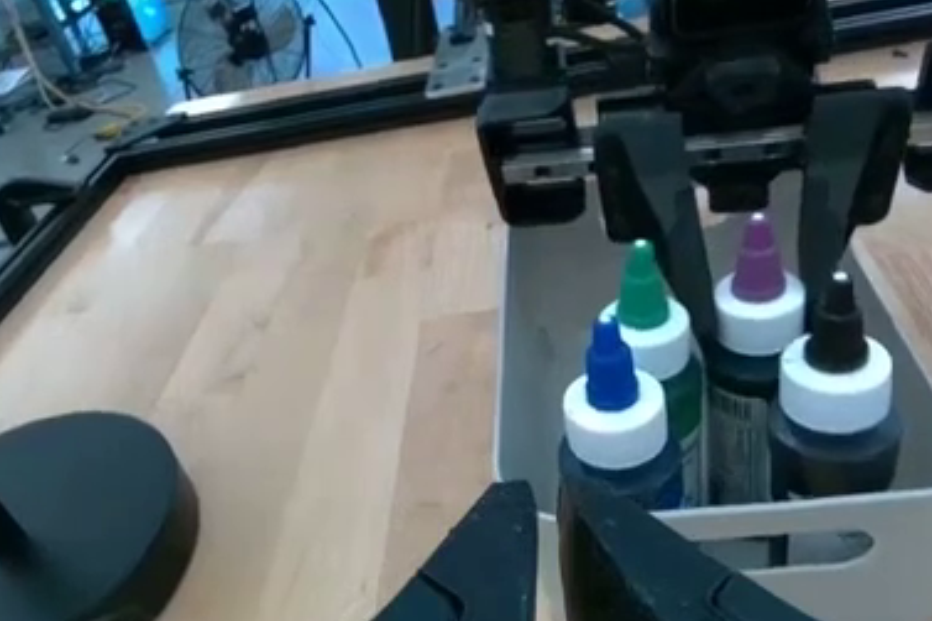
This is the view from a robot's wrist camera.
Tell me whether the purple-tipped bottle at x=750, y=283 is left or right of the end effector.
Right
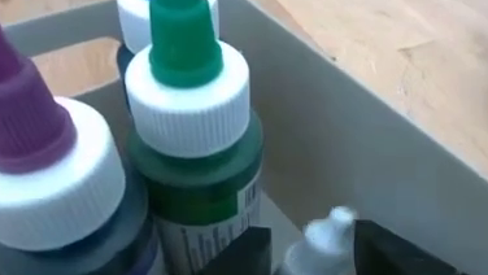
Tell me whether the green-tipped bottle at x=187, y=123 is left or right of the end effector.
Left
